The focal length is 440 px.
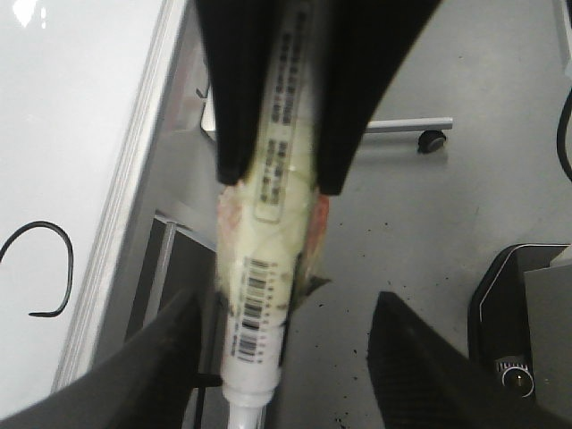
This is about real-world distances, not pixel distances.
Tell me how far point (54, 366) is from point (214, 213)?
0.843 feet

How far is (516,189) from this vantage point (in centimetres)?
103.9

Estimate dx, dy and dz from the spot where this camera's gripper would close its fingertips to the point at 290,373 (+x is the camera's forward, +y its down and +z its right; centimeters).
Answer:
(91.1, 37.6, 0.8)

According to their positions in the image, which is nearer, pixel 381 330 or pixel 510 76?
pixel 381 330

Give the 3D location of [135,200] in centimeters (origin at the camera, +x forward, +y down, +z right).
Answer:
(31.1, 0.3, -10.6)

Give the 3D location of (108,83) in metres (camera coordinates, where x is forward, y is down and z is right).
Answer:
(0.316, -0.081, -0.127)

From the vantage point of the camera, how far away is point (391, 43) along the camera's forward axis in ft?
0.25

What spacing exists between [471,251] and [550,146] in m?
0.32

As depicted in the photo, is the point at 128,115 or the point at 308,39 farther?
the point at 128,115

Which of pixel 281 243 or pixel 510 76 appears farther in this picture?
pixel 510 76

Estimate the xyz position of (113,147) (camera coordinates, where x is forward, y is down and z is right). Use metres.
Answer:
(0.311, -0.035, -0.121)

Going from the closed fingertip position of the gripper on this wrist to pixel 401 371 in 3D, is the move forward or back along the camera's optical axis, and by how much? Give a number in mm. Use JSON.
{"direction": "back", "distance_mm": 25}

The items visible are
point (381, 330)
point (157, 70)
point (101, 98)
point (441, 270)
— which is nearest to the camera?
point (381, 330)

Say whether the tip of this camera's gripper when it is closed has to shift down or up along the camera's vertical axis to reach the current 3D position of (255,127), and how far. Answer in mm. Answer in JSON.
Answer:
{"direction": "up", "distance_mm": 47}

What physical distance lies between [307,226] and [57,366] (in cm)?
24.1

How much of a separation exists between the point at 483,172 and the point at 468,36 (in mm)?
415

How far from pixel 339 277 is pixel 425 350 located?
101.6 centimetres

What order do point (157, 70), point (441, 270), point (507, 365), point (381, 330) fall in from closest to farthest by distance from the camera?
point (381, 330) → point (157, 70) → point (507, 365) → point (441, 270)

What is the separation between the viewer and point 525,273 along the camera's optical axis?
0.82 metres

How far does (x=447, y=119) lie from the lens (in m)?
1.09

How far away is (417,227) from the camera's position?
1.07 metres

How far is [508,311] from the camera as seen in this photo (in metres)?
0.84

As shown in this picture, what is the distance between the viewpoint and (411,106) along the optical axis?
47.25 inches

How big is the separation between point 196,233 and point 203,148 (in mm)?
96

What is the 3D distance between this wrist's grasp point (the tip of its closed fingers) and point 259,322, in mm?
22

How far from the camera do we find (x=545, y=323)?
2.343 ft

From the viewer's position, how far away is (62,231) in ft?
0.92
